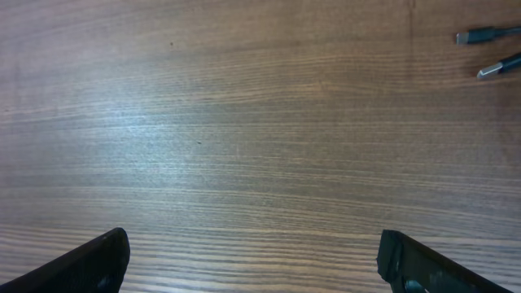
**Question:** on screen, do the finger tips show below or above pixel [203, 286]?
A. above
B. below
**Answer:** A. above

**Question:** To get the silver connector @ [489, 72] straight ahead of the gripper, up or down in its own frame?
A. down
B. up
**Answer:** B. up

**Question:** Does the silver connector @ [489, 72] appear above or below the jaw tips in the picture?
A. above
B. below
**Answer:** A. above

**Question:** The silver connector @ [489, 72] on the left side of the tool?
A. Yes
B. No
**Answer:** B. No

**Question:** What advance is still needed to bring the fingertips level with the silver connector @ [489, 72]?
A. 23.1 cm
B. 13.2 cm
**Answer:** B. 13.2 cm

